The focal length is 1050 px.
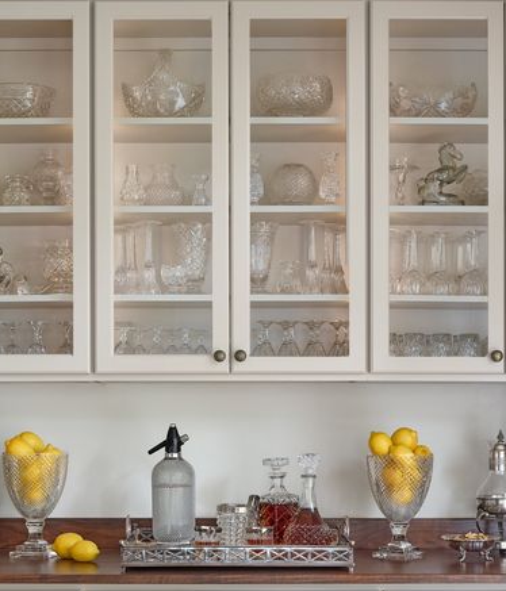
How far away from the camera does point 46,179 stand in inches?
122

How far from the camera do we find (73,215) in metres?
3.02

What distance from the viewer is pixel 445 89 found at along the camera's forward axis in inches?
123

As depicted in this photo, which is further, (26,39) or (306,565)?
(26,39)

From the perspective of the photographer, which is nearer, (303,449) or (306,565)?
(306,565)

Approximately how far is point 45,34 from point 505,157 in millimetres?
1390

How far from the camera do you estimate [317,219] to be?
308cm

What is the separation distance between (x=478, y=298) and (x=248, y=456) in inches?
33.7

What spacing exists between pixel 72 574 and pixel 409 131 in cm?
157

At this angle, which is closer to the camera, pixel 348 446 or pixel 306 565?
pixel 306 565

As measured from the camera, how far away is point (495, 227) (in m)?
3.01

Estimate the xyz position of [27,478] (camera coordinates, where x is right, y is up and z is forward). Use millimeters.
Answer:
(-641, -518, 2937)

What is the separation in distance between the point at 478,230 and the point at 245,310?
71 centimetres

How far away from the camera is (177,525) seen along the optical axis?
9.43 feet

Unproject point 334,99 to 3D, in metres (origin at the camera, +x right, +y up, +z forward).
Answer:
(0.24, 0.57, 3.12)

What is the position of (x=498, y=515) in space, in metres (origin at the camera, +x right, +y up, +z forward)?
(0.71, -0.64, 2.99)

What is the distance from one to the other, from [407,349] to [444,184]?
0.50 metres

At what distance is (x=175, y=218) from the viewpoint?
3.07 m

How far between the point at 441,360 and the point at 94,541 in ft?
3.95

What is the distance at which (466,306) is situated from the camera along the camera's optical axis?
10.1 feet

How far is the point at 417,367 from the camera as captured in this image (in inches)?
117
